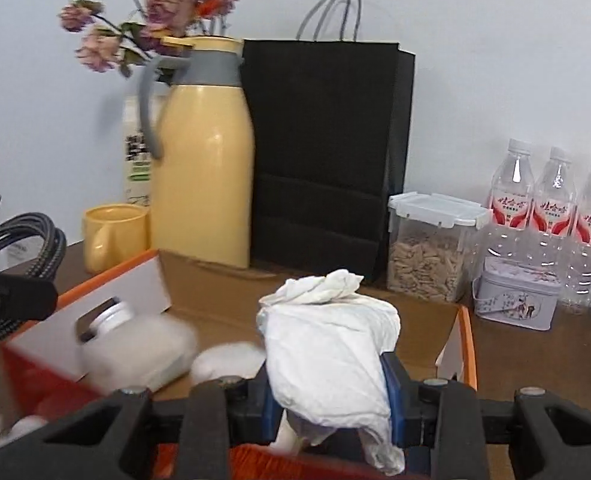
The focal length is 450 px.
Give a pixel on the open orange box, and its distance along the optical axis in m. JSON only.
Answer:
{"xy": [464, 350], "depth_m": 0.316}

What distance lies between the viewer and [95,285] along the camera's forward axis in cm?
38.2

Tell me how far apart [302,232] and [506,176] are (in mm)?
306

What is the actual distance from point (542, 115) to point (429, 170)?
0.195 m

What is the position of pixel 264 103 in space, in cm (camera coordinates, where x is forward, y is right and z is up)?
(63.8, -4.7, 20.1)

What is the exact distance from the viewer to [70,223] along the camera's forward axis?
106.8 centimetres

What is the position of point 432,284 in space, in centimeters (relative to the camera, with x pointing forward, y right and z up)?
(54.8, 17.4, -5.7)

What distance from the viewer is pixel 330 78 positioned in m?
0.575

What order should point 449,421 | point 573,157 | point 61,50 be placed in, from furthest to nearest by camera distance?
1. point 61,50
2. point 573,157
3. point 449,421

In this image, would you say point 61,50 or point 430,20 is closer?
point 430,20

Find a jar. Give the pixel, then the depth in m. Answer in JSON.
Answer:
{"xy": [109, 314], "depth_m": 0.362}

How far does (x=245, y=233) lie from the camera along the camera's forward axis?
0.598m

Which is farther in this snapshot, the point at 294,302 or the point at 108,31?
the point at 108,31

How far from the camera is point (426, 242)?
54.2 centimetres

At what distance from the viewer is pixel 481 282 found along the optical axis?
53.0 cm

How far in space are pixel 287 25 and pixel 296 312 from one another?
68.2cm

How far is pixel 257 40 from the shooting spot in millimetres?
624

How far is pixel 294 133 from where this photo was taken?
2.042ft

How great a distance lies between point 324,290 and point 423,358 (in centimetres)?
30.7
